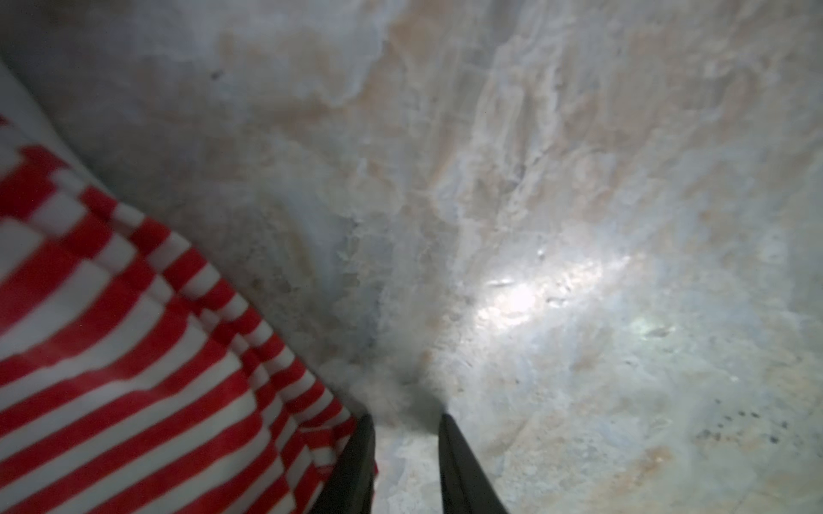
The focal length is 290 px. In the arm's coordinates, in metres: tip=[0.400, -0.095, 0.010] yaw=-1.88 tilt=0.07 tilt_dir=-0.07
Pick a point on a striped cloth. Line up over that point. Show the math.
Striped cloth: at (164, 409)
Where the gripper would land: (404, 409)
Offset right in the image ~ -0.054 m
Offset up in the image ~ 0.030 m
Image right, in the arm's axes = (cos(yaw), sin(yaw)) = (cos(-1.88), sin(-1.88)) = (-0.304, -0.953)
Image up, in the arm's axes = (-sin(yaw), cos(yaw)) = (0.953, -0.304)
Move = offset right * image right + offset up * image up = -0.054 * (-0.304, -0.953) + 0.030 * (0.953, -0.304) = (0.045, 0.042) m
Target = tip + move = (0.400, -0.095) + (0.045, 0.042) = (0.445, -0.053) m
Length of the move = sqrt(0.045**2 + 0.042**2) = 0.062 m
Lined up already (within 0.02 m)? 0.062 >= 0.02, so no
